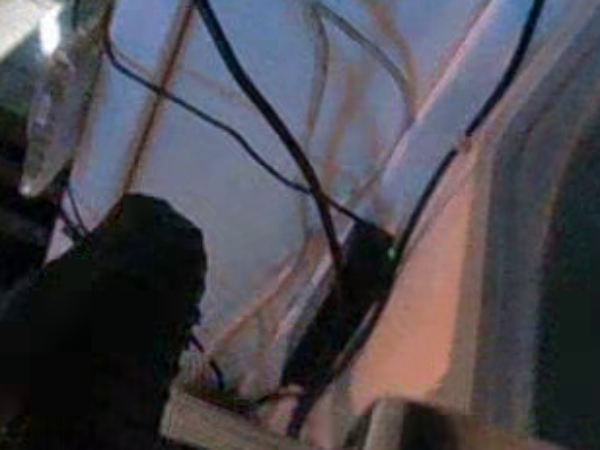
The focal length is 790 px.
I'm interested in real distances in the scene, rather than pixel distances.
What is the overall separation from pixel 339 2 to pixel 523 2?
10.8 centimetres

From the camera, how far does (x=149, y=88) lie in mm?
527

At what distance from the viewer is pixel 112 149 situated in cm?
57.6

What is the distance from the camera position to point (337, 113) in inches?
20.22

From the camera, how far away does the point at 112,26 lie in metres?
0.50

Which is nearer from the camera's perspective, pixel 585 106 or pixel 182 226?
pixel 182 226

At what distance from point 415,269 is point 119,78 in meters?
0.23

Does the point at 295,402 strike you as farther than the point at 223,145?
Yes

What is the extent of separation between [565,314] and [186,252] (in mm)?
242

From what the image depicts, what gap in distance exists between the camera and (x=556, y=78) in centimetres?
37.9

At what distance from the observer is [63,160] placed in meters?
0.56

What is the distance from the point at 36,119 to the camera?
0.51 meters

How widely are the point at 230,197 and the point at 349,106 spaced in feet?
0.41

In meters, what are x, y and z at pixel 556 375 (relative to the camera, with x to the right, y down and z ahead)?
(0.098, 0.057, 0.290)

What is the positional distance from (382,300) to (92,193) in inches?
9.49

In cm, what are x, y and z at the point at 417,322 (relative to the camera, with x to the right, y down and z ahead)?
(6.7, 5.5, 43.9)

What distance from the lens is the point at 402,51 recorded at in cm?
47.5

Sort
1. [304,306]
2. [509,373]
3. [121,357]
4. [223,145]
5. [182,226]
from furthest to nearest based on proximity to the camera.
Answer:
[304,306]
[223,145]
[509,373]
[182,226]
[121,357]

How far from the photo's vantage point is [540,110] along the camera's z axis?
38.4 centimetres

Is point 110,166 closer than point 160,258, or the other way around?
point 160,258

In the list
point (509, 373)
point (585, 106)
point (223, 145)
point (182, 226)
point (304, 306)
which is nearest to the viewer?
point (182, 226)

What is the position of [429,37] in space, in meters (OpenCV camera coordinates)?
(0.080, -0.116, 0.465)

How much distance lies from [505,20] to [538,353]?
0.22 metres
